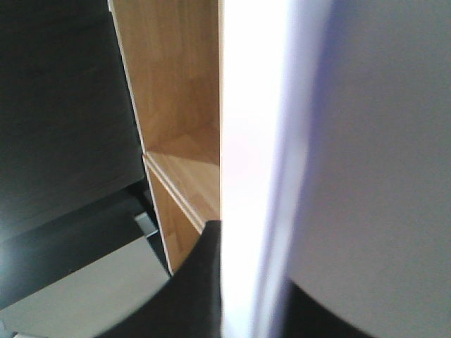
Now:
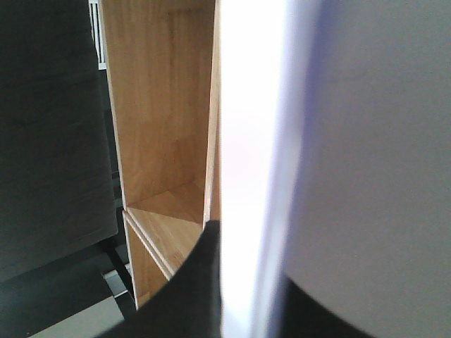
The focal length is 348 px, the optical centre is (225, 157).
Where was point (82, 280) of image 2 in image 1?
[114, 222]
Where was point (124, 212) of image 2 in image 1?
[144, 156]
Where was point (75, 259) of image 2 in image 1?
[106, 203]
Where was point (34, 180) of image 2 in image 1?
[57, 128]
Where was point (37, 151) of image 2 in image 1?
[57, 99]
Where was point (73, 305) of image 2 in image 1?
[108, 245]
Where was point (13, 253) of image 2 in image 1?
[47, 199]
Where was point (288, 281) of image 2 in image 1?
on the gripper
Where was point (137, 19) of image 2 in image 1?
out of view
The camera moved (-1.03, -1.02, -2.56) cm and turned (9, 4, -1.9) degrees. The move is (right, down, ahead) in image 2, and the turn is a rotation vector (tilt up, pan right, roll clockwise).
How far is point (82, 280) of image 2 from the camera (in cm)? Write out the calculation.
Match in image 1: (114, 222)
Lens distortion: small
Without the rotation = (114, 222) rotated by (-9, -4, 1.9) degrees = (78, 279)
Shift in x = 78 − 82 = -4 px, too small to triangulate
Depth by eye ≈ 161.2 cm
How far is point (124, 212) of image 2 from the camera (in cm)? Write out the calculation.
Match in image 1: (144, 156)
Lens distortion: small
Without the rotation = (144, 156) rotated by (-9, -4, 1.9) degrees = (116, 208)
Shift in x = 116 − 124 = -8 px, too small to triangulate
Depth by eye ≈ 70.6 cm
